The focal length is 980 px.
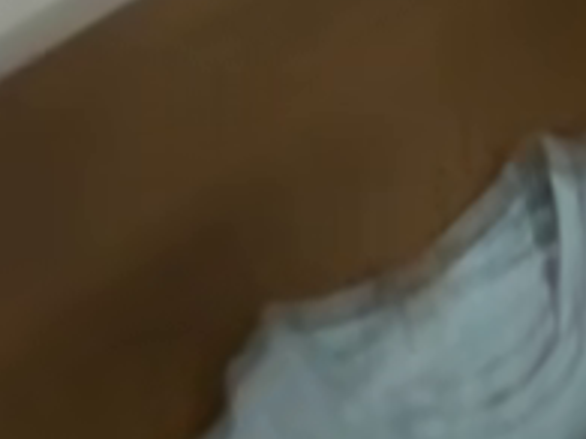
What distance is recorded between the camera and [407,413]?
45.3cm

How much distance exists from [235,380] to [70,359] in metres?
0.08

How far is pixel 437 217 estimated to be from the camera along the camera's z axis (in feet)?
1.68

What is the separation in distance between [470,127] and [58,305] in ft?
0.78

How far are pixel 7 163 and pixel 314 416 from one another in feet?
0.69

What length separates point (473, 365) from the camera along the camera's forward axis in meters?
0.47

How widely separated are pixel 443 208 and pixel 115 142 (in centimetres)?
17.5

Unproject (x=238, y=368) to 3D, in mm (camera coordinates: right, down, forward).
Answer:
(-27, 70, 459)

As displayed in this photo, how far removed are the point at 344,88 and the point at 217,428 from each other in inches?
8.21

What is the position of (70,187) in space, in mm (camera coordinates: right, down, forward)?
(-118, -17, 504)

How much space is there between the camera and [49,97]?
1.751 ft

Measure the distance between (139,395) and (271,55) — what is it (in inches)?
8.44

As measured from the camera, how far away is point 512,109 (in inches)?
21.69

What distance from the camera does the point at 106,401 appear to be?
44.7 centimetres

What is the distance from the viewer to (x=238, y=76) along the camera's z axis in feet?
1.80

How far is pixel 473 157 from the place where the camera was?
20.97 inches

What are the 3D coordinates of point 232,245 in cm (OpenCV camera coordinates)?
(-3.2, 1.3, 49.5)

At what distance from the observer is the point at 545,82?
0.56 meters
